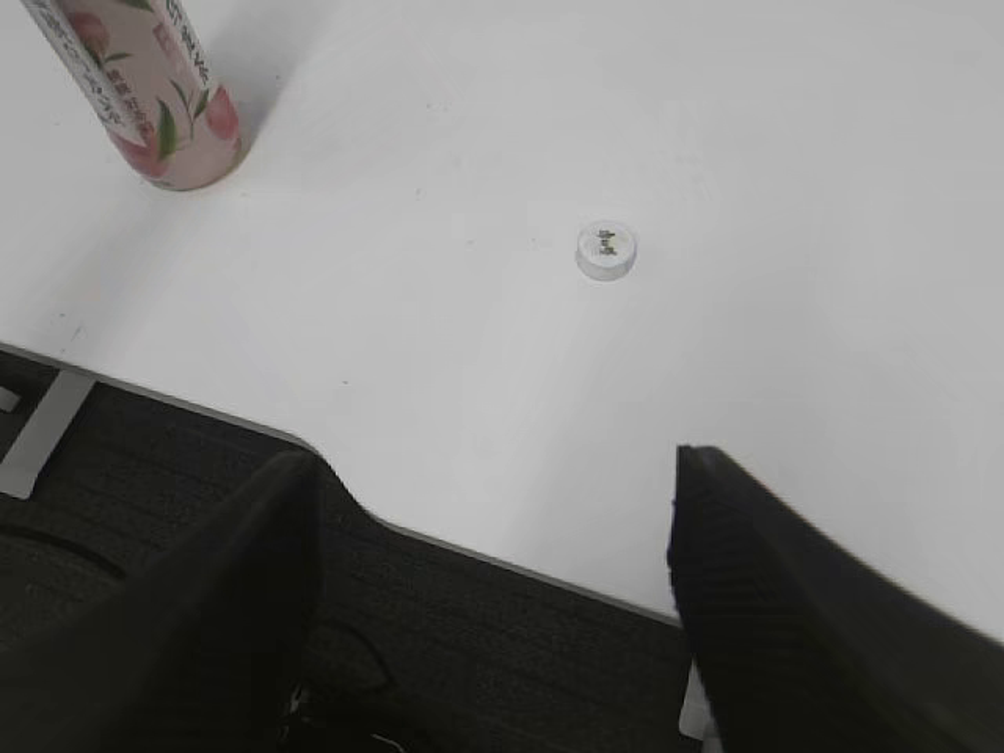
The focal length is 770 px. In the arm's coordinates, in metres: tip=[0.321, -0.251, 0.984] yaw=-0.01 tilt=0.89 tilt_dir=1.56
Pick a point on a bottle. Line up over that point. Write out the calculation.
Bottle: pixel (134, 55)
Spot straight below the gripper: (493, 709)
Gap right in the image: about -0.155 m
Gap up in the image: about 0.240 m
Image right, in the arm's axes = (cos(yaw), sin(yaw)) = (cos(-0.01), sin(-0.01)) = (1.000, -0.010)
Image up, in the arm's axes = (-sin(yaw), cos(yaw)) = (0.010, 1.000)
Move = gap right * image right + gap up * image up = -0.155 * (1.000, -0.010) + 0.240 * (0.010, 1.000) = (-0.153, 0.242) m
Goal = tip + move = (0.321, -0.251) + (-0.153, 0.242) = (0.168, -0.009) m
Distance to move = sqrt((-0.153)^2 + 0.242^2) = 0.286 m
Lined up before moving (within 0.02 m)? 0.286 >= 0.02, so no
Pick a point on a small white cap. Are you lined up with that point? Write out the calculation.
Small white cap: pixel (607, 247)
Spot straight below the gripper: (493, 709)
Gap right in the image: about 0.059 m
Gap up in the image: about 0.184 m
Image right, in the arm's axes = (cos(yaw), sin(yaw)) = (cos(-0.01), sin(-0.01)) = (1.000, -0.010)
Image up, in the arm's axes = (-sin(yaw), cos(yaw)) = (0.010, 1.000)
Move = gap right * image right + gap up * image up = 0.059 * (1.000, -0.010) + 0.184 * (0.010, 1.000) = (0.061, 0.183) m
Goal = tip + move = (0.321, -0.251) + (0.061, 0.183) = (0.382, -0.068) m
Distance to move = sqrt(0.061^2 + 0.183^2) = 0.193 m
Lined up (within 0.02 m)? 0.193 >= 0.02, so no
